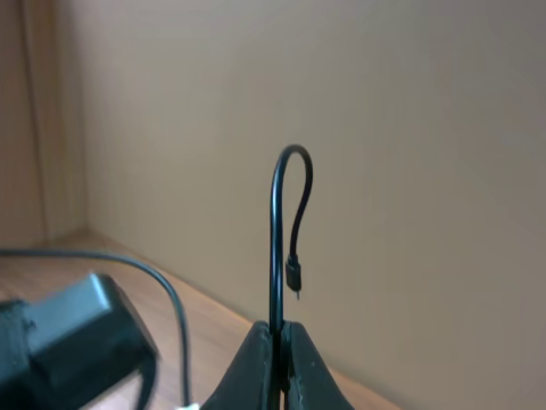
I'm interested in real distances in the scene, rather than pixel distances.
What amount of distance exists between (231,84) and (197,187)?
0.231 metres

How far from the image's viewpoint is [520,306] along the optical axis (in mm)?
517

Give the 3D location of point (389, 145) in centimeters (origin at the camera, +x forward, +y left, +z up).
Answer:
(54.3, -17.3, 8.8)

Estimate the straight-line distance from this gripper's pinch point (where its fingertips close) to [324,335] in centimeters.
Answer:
66.9

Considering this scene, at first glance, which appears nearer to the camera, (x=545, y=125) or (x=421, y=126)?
(x=545, y=125)

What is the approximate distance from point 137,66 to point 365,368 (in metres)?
0.749

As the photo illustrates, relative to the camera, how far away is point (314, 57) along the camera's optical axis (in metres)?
0.560

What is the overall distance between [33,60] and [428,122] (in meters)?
0.812

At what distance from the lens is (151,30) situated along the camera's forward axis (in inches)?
27.90

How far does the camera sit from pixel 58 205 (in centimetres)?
95.3

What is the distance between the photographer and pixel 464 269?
0.542m

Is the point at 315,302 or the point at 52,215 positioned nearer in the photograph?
the point at 315,302

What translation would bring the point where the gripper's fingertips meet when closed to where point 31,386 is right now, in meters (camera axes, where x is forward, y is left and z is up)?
(0.095, 0.125, -0.058)

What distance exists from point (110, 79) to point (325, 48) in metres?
0.511

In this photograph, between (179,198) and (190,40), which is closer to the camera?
(190,40)

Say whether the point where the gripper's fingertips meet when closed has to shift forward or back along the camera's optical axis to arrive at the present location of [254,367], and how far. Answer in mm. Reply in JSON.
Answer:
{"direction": "back", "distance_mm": 26}

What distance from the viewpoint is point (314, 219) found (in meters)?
0.651

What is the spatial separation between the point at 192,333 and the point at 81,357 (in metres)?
0.583

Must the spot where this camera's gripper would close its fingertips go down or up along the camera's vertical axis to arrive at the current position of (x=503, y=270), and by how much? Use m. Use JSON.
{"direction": "down", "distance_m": 0.058}

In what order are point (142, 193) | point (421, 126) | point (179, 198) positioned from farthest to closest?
point (142, 193)
point (179, 198)
point (421, 126)

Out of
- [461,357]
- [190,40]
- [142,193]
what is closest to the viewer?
[461,357]

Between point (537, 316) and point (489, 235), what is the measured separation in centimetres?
13.3

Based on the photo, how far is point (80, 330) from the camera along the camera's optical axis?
0.207 m

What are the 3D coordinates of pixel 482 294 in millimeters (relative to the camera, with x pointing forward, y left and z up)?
(539, -312, -132)

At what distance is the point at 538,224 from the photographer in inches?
18.70

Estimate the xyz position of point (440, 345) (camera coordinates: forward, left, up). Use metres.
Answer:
(0.599, -0.276, -0.231)

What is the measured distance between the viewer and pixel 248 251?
756mm
